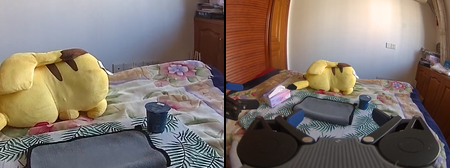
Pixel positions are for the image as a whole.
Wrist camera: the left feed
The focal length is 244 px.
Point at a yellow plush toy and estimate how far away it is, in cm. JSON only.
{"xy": [44, 98], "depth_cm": 72.2}
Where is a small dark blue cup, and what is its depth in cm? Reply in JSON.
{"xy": [156, 117], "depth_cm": 60.0}
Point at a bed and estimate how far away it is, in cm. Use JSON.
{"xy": [223, 101], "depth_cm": 79.5}
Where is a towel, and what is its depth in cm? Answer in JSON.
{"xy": [96, 161], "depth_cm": 51.2}
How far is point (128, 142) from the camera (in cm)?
57.6
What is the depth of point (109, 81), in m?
1.025
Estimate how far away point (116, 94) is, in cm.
92.0
